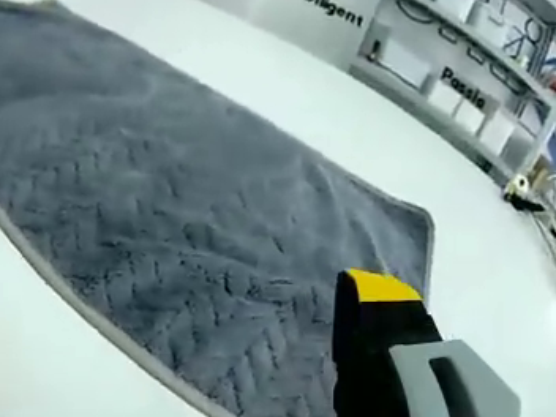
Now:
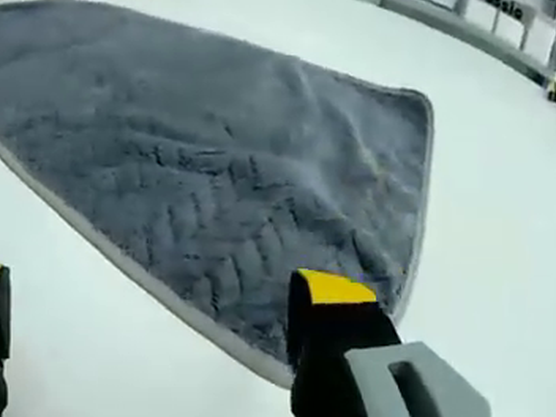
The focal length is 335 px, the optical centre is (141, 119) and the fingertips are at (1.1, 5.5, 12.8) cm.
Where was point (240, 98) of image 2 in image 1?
[281, 203]
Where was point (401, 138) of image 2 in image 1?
[407, 255]
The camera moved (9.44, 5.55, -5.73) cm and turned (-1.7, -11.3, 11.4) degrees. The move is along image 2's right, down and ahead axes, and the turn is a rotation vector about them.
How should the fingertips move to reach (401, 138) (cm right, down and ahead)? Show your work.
In image 1: (407, 255)
Lens distortion: too large to triangulate
Depth by eye: about 23.7 cm
Right of the camera: about 23.8 cm
Down from the camera: about 1.7 cm
From the fingertips = (right, down, depth) - fingertips = (23.8, 1.7, 23.7) - (1.1, 5.5, 12.8) = (22.7, -3.8, 10.9) cm
Is that point where the fingertips would close? no
